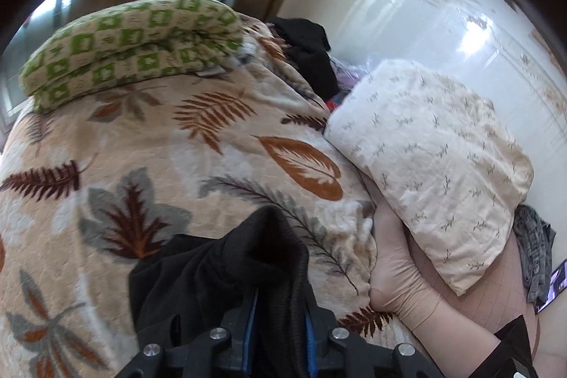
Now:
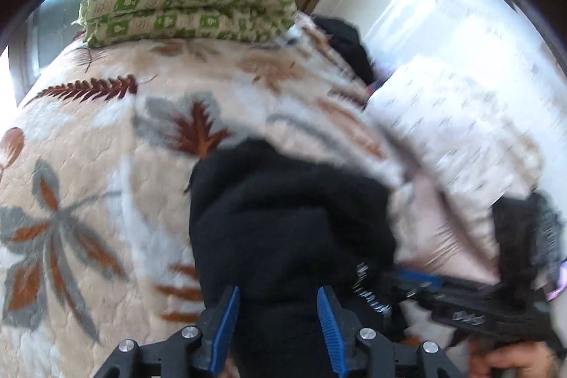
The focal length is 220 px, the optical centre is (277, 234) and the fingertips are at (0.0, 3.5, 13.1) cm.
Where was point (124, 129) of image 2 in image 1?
[74, 238]
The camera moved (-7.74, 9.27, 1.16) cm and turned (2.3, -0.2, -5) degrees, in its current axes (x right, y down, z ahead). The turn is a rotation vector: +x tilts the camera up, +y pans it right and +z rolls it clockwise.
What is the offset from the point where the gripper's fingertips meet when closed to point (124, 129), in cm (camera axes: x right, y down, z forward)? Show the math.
Same point in image 1: (74, 238)
Lens distortion: too large to triangulate
Depth by eye ≈ 15.8 cm
Right of the camera ≈ -15.0 cm
Down from the camera ≈ -10.2 cm
Offset = (right, down, depth) − fingertips = (-15.0, -10.2, 15.8) − (0.0, 3.5, 13.1) = (-15.0, -13.7, 2.7) cm
Would the fingertips close on that exact spot? no
